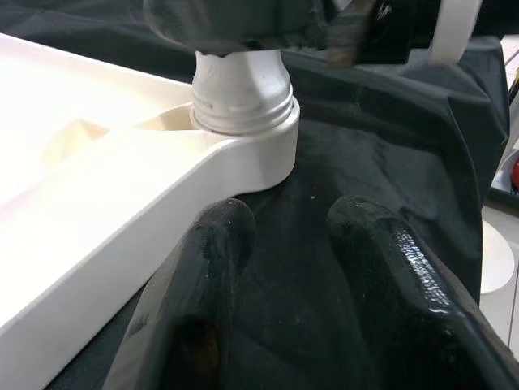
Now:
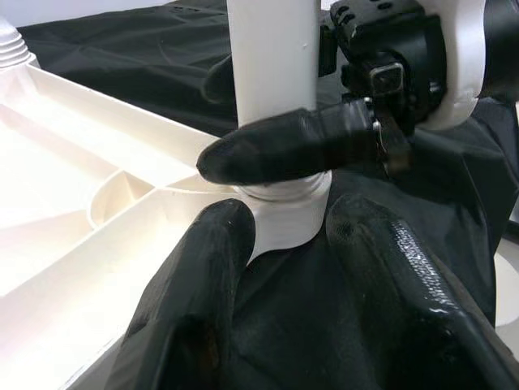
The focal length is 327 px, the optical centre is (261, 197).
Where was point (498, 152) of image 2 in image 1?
[484, 98]
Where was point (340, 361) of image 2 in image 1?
[317, 308]
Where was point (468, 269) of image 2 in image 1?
[455, 215]
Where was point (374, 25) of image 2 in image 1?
moved
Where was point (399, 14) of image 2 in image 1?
out of view
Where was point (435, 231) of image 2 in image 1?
[419, 178]
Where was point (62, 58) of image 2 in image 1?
[18, 21]
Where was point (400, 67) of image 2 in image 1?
out of view
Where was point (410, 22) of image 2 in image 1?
out of view
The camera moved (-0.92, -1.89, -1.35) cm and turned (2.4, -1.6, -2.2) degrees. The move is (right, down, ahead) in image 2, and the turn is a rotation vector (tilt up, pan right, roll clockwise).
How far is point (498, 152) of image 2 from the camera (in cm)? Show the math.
In image 1: (484, 98)
Lens distortion: small
Without the rotation = (484, 98) rotated by (-2.4, 1.6, 2.2) degrees = (498, 120)
Shift in y = 120 - 152 = -32 px
Pixels from centre = 120 - 197 = -77 px
Depth = (focal length * move down - pixels from centre * move ahead) / shift = (327 * (-1.89) - (-77) * (-1.35)) / (-32) = (-618.03 - 103.95) / (-32) = -721.98 / (-32) = 22.6 cm
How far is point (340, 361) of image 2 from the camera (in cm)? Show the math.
In image 1: (317, 308)
Lens distortion: small
Without the rotation = (317, 308) rotated by (-2.4, 1.6, 2.2) degrees = (323, 326)
Shift in y = 326 - 361 = -35 px
Pixels from centre = 326 - 197 = 129 px
Depth = (focal length * move down - pixels from centre * move ahead) / shift = (327 * (-1.89) - 129 * (-1.35)) / (-35) = (-618.03 - (-174.15)) / (-35) = -443.88 / (-35) = 12.7 cm
